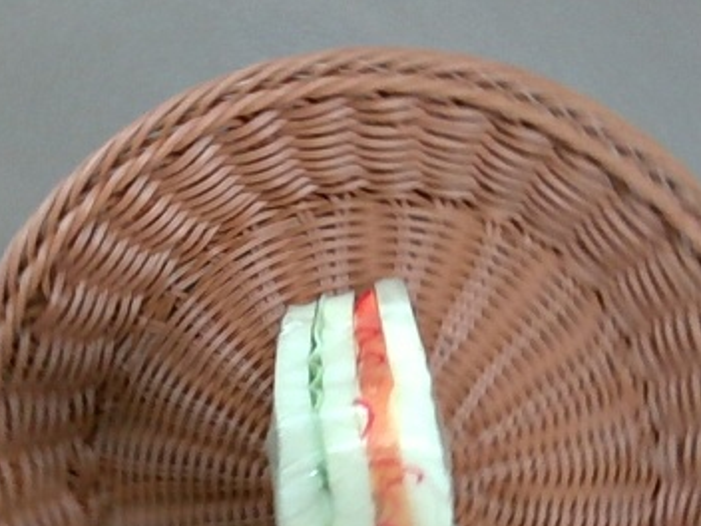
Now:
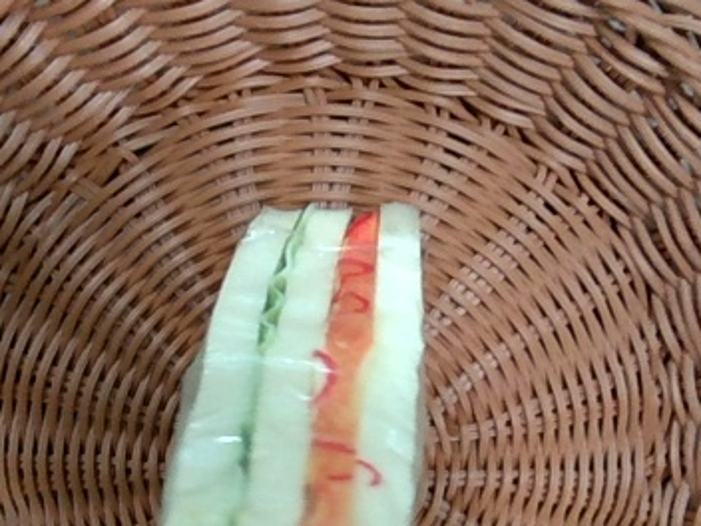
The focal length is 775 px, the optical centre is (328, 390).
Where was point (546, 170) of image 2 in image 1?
[491, 224]
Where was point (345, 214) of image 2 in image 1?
[349, 296]
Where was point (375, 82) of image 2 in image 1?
[347, 194]
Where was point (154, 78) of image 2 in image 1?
[187, 235]
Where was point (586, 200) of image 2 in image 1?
[529, 239]
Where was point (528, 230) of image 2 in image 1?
[490, 271]
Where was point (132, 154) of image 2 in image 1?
[182, 292]
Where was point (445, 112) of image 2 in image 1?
[404, 202]
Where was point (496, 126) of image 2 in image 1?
[445, 202]
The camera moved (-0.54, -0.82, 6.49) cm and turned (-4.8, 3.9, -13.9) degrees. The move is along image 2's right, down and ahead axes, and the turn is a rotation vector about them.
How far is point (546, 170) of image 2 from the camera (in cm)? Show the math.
Match in image 1: (491, 224)
Lens distortion: small
Without the rotation = (491, 224) rotated by (4.8, -3.9, 13.9) degrees = (483, 196)
Disparity in x = 483 - 546 = -63 px
Pixels from centre = 483 - 328 = 155 px
Depth = (focal length × move right - pixels from centre × move ahead) / disparity = (775 × (-0.54) - 155 × 6.49) / (-63) = (-418.5 - 1005.95) / (-63) = -1424.45 / (-63) = 22.6 cm
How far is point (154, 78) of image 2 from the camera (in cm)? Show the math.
Match in image 1: (187, 235)
Lens distortion: small
Without the rotation = (187, 235) rotated by (4.8, -3.9, 13.9) degrees = (180, 127)
Disparity in y = 127 - 78 = 49 px
Pixels from centre = 127 - 390 = -263 px
Depth = (focal length × move down - pixels from centre × move ahead) / disparity = (775 × (-0.82) - (-263) × 6.49) / 49 = (-635.5 - (-1706.87)) / 49 = 1071.37 / 49 = 21.9 cm
